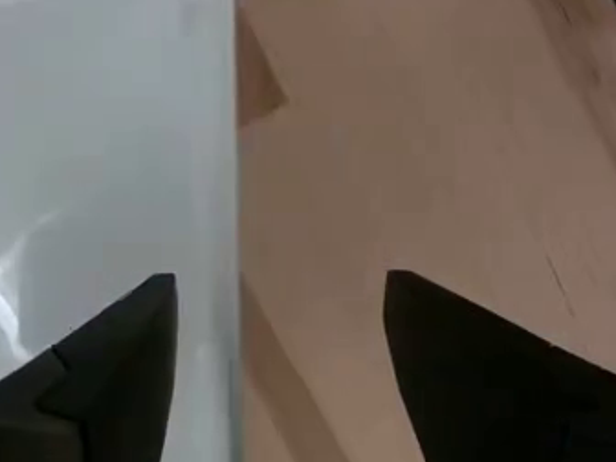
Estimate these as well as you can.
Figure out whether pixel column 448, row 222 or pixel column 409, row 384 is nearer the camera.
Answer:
pixel column 409, row 384
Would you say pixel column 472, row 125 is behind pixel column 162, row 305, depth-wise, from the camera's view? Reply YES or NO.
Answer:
YES
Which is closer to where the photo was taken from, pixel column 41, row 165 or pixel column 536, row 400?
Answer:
pixel column 536, row 400
